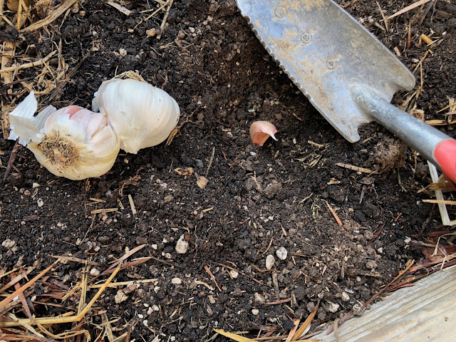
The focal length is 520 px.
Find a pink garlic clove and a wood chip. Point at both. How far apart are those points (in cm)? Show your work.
Pink garlic clove: pixel (261, 132), depth ≈ 34.9 cm
Wood chip: pixel (355, 168), depth ≈ 34.3 cm
Gap in the image plane ≈ 6.6 cm
Depth gap = 34.9 − 34.3 = 0.6 cm
Straight-line distance = √(gap in the image plane² + depth gap²) = √(6.6² + 0.6²) = 6.6 cm
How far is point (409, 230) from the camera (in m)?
0.34
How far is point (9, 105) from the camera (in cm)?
33.8
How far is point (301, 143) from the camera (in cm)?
36.3
